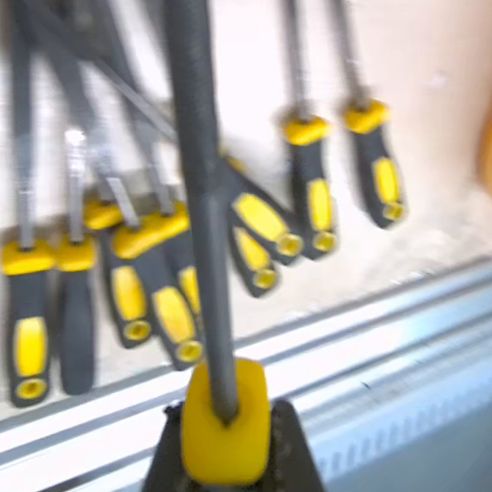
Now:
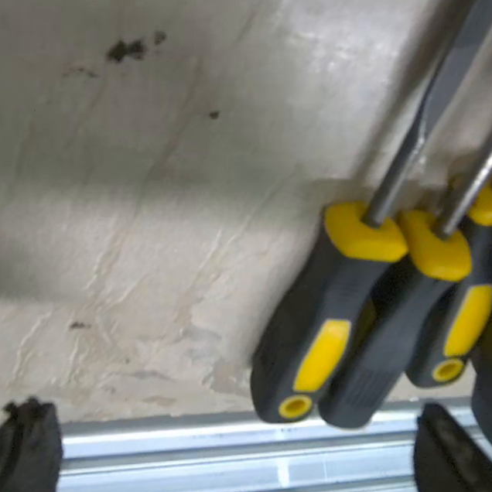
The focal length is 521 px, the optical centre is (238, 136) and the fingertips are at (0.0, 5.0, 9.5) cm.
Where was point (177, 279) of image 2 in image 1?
out of view
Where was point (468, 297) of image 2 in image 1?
[116, 277]
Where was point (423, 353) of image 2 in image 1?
[106, 322]
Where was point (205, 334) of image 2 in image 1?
out of view
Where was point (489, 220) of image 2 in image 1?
[99, 224]
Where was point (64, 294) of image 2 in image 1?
out of view
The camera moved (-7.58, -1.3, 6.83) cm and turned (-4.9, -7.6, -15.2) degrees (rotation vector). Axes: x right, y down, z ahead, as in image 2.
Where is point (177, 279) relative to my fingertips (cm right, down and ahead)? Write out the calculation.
Same point in image 1: out of view, so can't triangulate
Depth ≈ 11.3 cm
Right of the camera ≈ -1.3 cm
Down from the camera ≈ 2.9 cm
Offset = (right, down, depth) - fingertips = (-1.3, 2.9, 11.3) - (0.0, 5.0, 9.5) = (-1.3, -2.1, 1.8) cm
Between the fingers? no
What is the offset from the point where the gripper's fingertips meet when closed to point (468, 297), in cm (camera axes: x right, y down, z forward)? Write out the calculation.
Same point in image 1: (116, 277)
Lens distortion: small
With the camera's turn undone = (116, 277) rotated by (4.9, 7.6, 15.2) degrees = (162, 201)
Disparity in x = 162 - 468 = -306 px
Pixels from centre = 162 - 238 = -76 px
Depth = (focal length * move right - pixels from centre * move ahead) / disparity = (521 * (-7.58) - (-76) * 6.83) / (-306) = (-3949.18 - (-519.08)) / (-306) = -3430.1 / (-306) = 11.2 cm
Right of the camera ≈ 5.0 cm
Down from the camera ≈ 3.3 cm
Offset = (right, down, depth) - fingertips = (5.0, 3.3, 11.2) - (0.0, 5.0, 9.5) = (5.0, -1.7, 1.7) cm
Between the fingers? no
